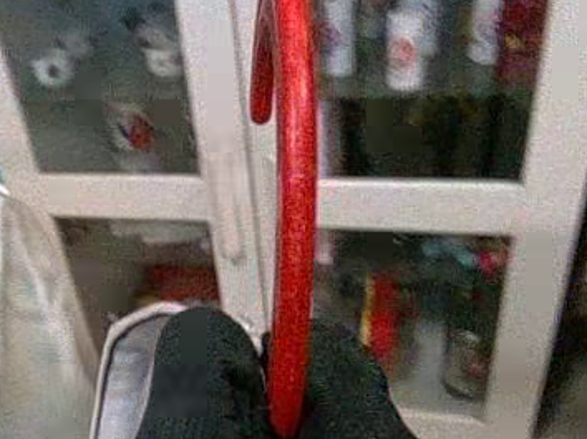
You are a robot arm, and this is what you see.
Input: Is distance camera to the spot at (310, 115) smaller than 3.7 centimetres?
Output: Nope
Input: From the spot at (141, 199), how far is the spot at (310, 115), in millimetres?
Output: About 804 millimetres
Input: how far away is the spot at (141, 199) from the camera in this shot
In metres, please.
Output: About 0.848 metres
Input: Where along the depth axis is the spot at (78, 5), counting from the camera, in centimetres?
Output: About 87.1 centimetres
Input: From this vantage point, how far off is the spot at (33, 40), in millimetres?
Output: About 840 millimetres
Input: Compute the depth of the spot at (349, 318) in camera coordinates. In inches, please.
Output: About 36.7 inches
